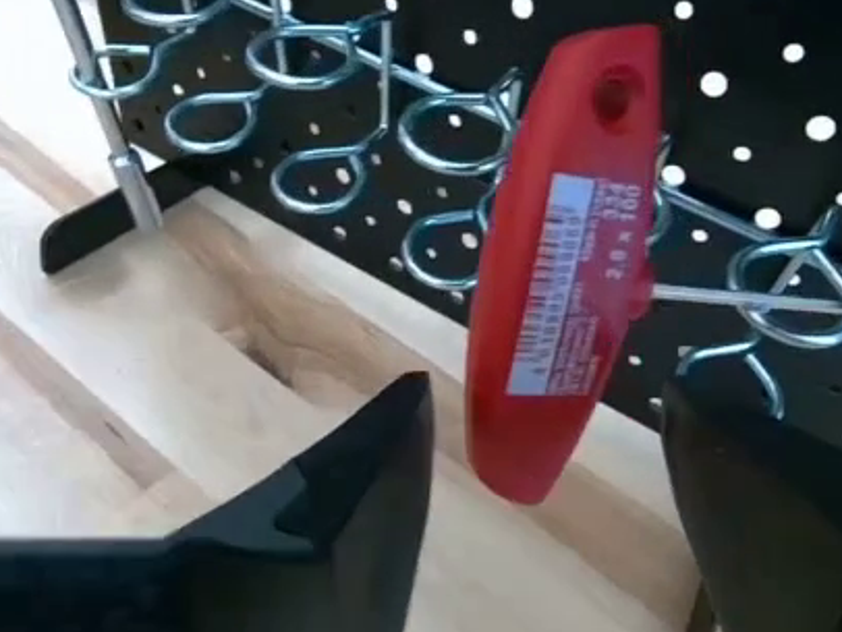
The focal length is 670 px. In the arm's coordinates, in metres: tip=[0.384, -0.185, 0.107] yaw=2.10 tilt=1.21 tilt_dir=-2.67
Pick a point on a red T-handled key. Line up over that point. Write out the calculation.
Red T-handled key: at (565, 286)
Going straight down, the gripper lands at: (552, 404)
Offset right in the image ≈ -0.002 m
Offset up in the image ≈ 0.004 m
Image right, in the arm's axes = (cos(yaw), sin(yaw)) = (cos(2.10), sin(2.10)) = (-0.505, 0.863)
Image up, in the arm's axes = (-sin(yaw), cos(yaw)) = (-0.863, -0.505)
Move = offset right × image right + offset up × image up = -0.002 × (-0.505, 0.863) + 0.004 × (-0.863, -0.505) = (-0.002, -0.004) m
Goal = tip + move = (0.384, -0.185) + (-0.002, -0.004) = (0.382, -0.189) m
Length of the move = √((-0.002)² + (-0.004)²) = 0.004 m
Lined up before moving (within 0.02 m)? 0.004 < 0.02, so yes
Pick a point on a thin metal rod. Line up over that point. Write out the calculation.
Thin metal rod: at (822, 305)
Going straight down, the gripper lands at: (552, 404)
Offset right in the image ≈ 0.068 m
Offset up in the image ≈ 0.043 m
Image right, in the arm's axes = (cos(yaw), sin(yaw)) = (cos(2.10), sin(2.10)) = (-0.505, 0.863)
Image up, in the arm's axes = (-sin(yaw), cos(yaw)) = (-0.863, -0.505)
Move = offset right × image right + offset up × image up = 0.068 × (-0.505, 0.863) + 0.043 × (-0.863, -0.505) = (-0.071, 0.037) m
Goal = tip + move = (0.384, -0.185) + (-0.071, 0.037) = (0.313, -0.148) m
Length of the move = √((-0.071)² + 0.037²) = 0.080 m
Lined up before moving (within 0.02 m)? 0.080 ≥ 0.02, so no
